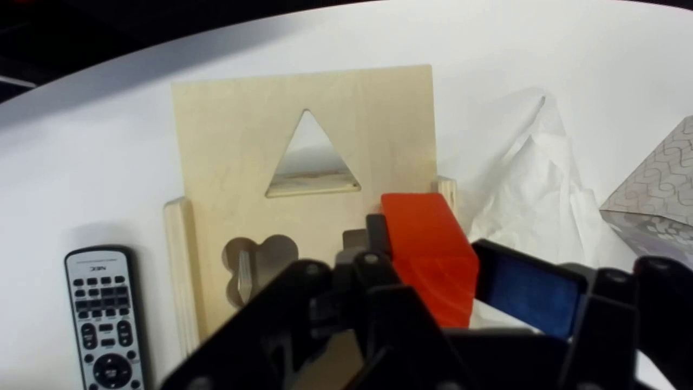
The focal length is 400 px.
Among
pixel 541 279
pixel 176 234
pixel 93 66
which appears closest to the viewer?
pixel 541 279

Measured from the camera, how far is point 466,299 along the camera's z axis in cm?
13.9

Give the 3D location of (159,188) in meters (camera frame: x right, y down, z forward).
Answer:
(-0.155, -0.007, 0.324)

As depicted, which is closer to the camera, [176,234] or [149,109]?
[176,234]

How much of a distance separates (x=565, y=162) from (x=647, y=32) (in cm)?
16.9

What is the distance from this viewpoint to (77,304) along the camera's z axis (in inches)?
12.33

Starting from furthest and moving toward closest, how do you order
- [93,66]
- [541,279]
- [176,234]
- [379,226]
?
[93,66] → [176,234] → [379,226] → [541,279]

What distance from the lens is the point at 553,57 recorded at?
1.065 ft

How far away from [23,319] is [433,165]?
1.190 ft

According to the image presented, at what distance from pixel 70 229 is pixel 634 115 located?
47.5 cm

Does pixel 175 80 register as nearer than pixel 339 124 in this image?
No

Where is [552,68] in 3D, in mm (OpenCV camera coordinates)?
(166, -105, 325)

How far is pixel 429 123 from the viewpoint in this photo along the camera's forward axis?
0.184 meters

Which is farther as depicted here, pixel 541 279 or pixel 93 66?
pixel 93 66

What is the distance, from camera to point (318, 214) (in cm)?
18.7

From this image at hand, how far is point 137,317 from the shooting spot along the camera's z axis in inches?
12.69

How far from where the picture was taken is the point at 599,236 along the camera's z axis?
0.292 metres

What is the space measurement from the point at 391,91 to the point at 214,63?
0.633 feet

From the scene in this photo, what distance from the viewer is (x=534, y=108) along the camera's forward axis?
328 mm

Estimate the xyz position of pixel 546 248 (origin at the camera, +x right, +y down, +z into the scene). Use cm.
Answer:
(13.2, 3.5, 26.7)

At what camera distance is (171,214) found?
6.95 inches

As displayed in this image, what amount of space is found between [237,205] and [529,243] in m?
0.194

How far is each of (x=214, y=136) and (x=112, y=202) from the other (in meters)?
0.197
